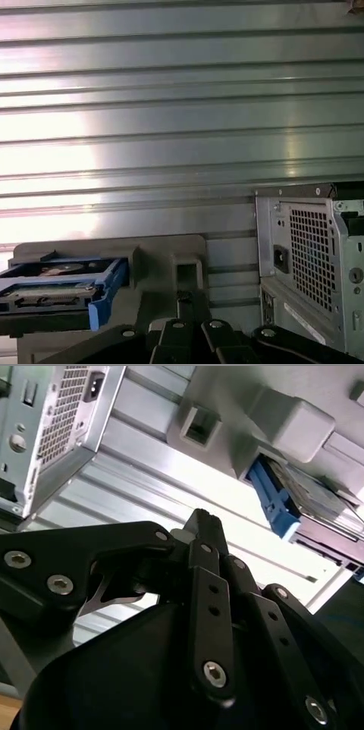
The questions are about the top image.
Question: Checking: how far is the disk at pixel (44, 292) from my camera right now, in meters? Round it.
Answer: 0.20 m

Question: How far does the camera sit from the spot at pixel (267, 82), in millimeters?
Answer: 360 mm

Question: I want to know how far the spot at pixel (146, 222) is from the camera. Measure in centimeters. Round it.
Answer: 35 cm

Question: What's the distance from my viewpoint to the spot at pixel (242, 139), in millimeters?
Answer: 356 mm

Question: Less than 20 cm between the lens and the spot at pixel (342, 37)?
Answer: no

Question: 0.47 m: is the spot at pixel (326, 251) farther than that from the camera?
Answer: no

